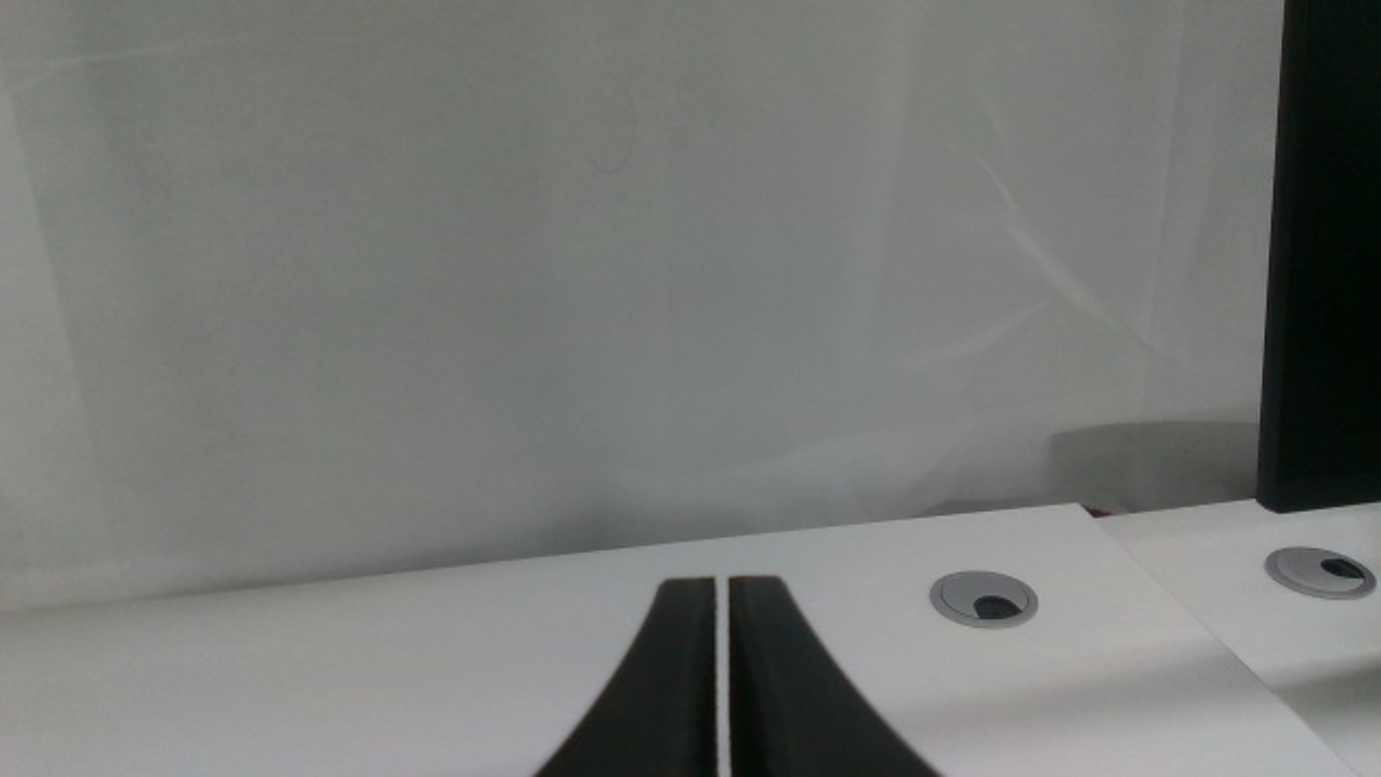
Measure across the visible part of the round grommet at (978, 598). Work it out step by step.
True span ~ 5.6 cm
Opposite edges: (931, 598), (1036, 598)
Apparent span = 1036 - 931 = 105 px
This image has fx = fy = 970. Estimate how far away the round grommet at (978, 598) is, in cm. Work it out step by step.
Depth = focal length * true span / apparent span = 970 * 5.6 / 105 = 51.7 cm
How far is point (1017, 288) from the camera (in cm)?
64.1
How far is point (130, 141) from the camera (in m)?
0.506
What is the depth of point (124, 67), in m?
0.495
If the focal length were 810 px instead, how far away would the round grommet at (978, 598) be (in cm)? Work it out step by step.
Depth = focal length * true span / apparent span = 810 * 5.6 / 105 = 43.2 cm
